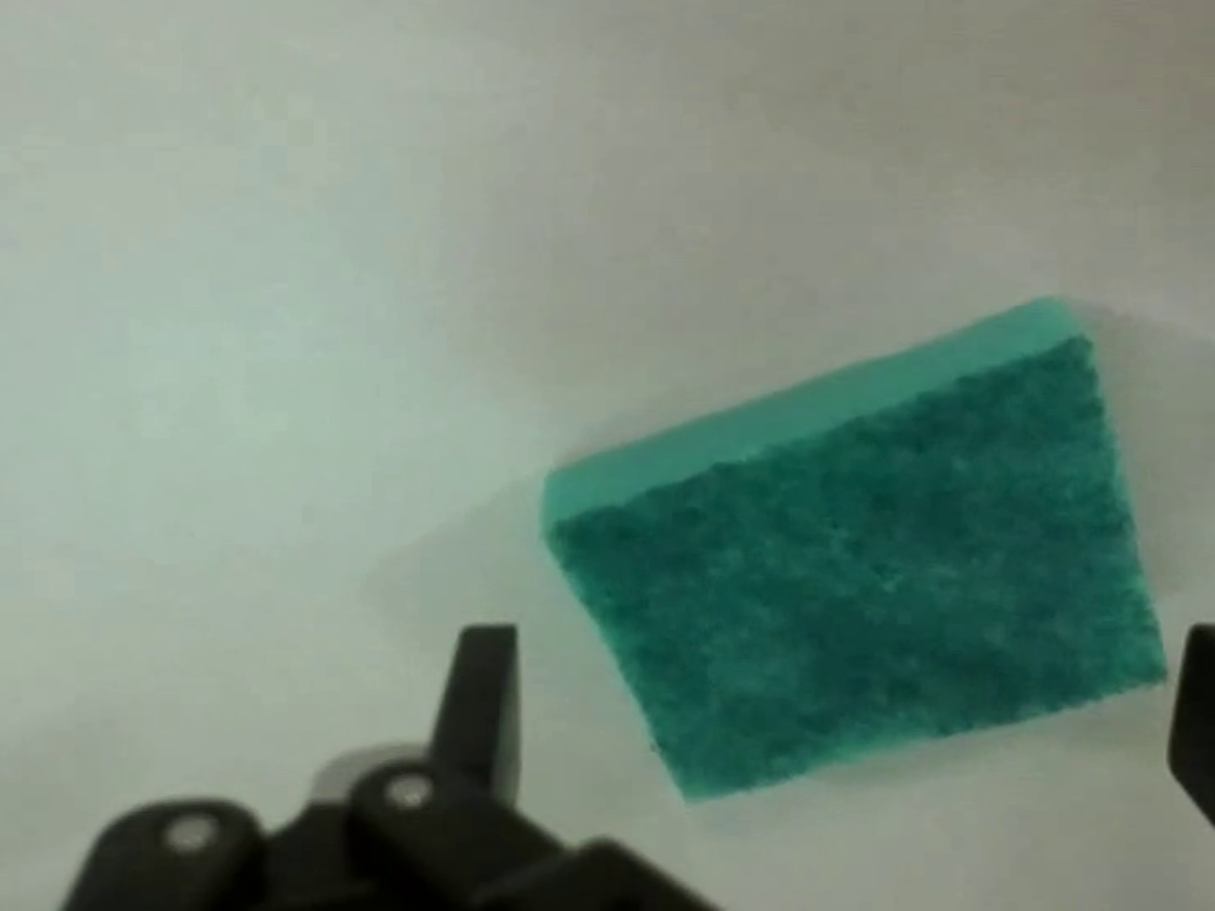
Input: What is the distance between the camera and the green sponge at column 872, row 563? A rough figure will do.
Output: The green sponge at column 872, row 563 lies at roughly 187 mm from the camera.
